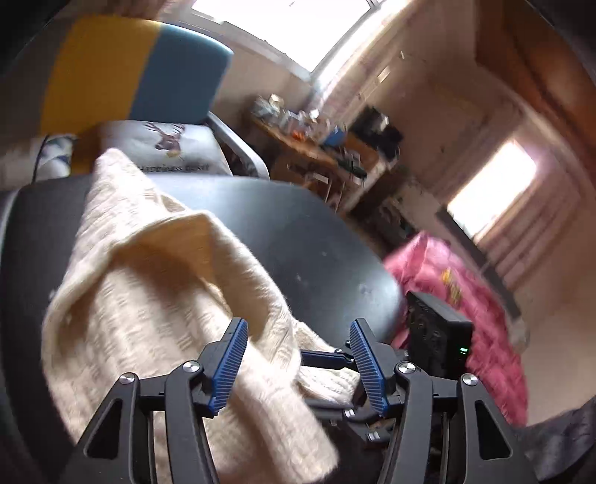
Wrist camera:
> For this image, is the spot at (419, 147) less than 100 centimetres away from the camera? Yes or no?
no
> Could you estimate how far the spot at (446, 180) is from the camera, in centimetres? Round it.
229 centimetres
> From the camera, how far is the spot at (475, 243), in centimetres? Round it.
222 centimetres
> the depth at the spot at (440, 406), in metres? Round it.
0.06 metres
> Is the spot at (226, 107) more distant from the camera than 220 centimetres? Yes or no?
no
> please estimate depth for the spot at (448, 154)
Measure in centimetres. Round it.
219 centimetres
